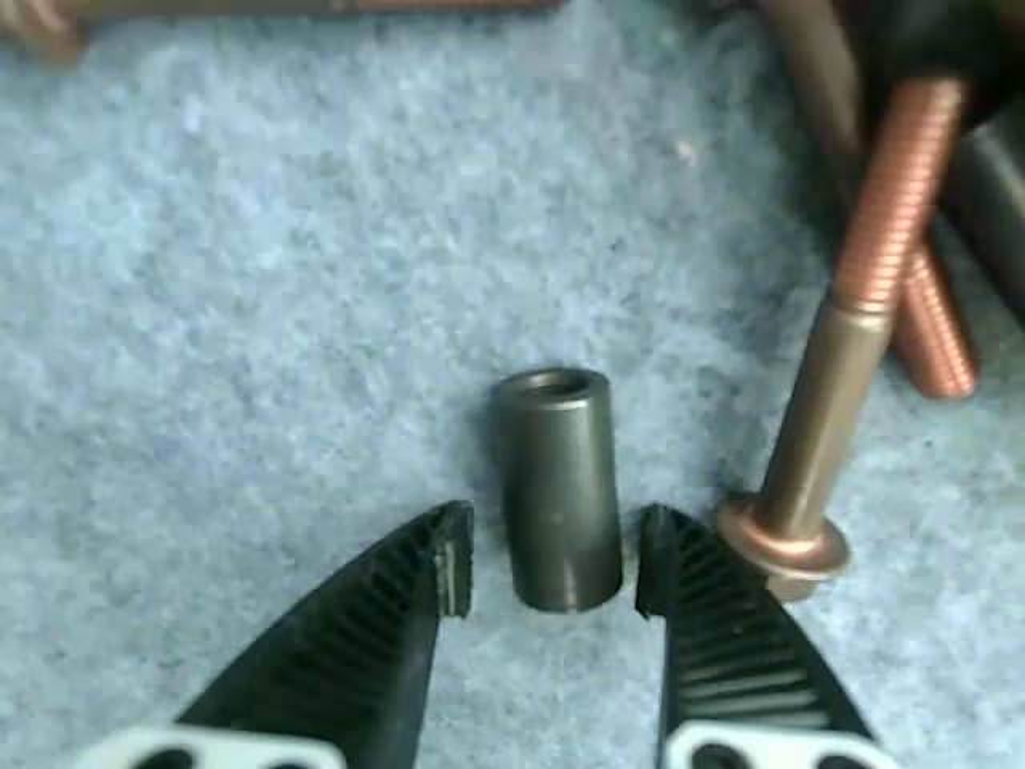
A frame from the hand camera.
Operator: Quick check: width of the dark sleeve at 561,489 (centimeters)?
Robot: 1.8 centimeters
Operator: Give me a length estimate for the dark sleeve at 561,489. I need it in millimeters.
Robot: 38 millimeters
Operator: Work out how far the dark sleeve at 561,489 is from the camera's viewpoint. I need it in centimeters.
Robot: 10.5 centimeters
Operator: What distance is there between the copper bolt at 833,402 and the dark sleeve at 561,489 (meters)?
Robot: 0.040 meters
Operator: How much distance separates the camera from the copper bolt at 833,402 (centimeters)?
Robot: 10.1 centimeters
